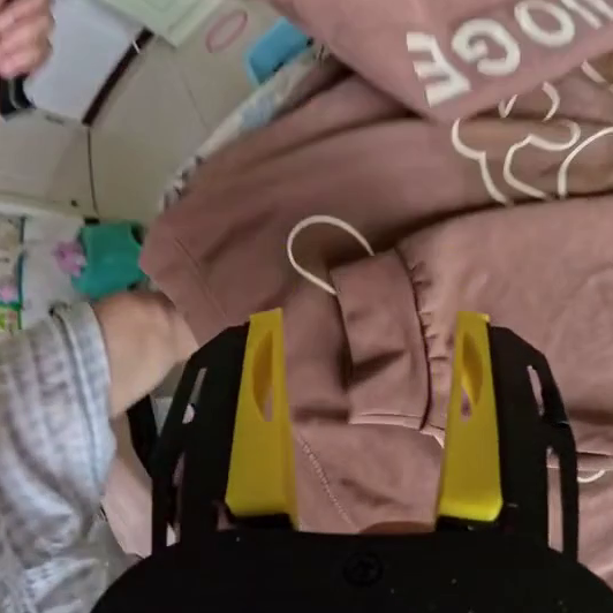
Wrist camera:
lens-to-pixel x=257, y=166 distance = 12.1 in
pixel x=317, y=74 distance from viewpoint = 11.6 in
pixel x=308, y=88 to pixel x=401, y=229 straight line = 7.4 in
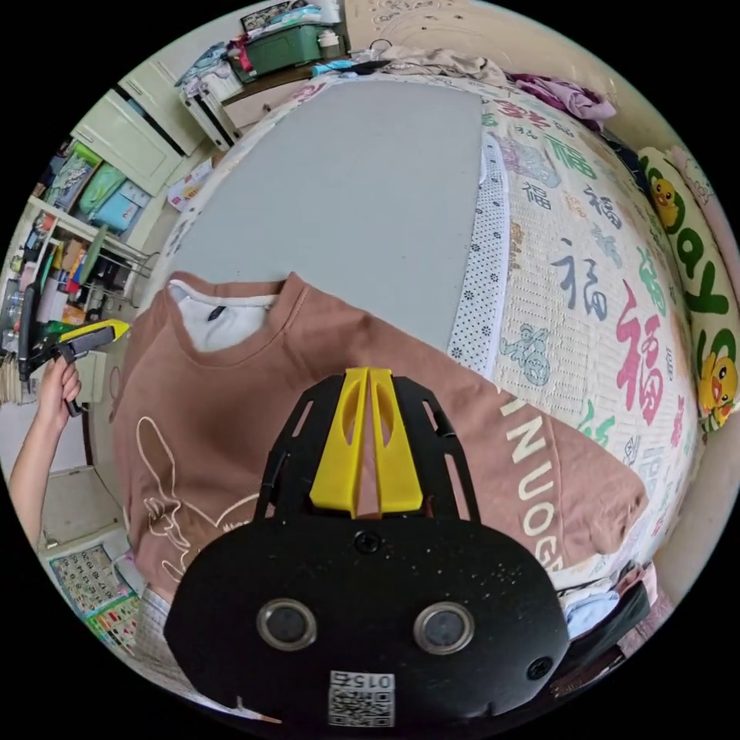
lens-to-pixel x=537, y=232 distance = 8.9 in
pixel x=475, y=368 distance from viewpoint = 8.9 in
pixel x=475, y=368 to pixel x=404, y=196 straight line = 10.3 in
